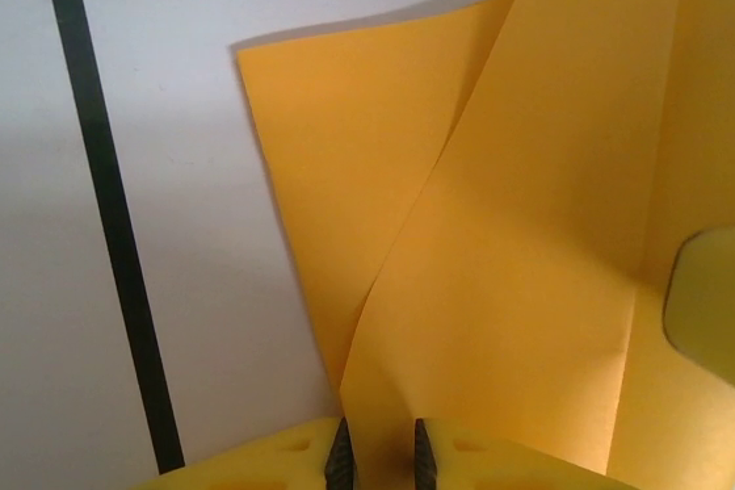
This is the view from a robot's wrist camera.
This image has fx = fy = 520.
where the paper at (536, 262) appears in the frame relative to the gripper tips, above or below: Above.
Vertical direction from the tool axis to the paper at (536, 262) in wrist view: Up.
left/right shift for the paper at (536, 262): Right by 3.0 centimeters.
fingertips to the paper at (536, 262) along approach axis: 2.3 centimeters.
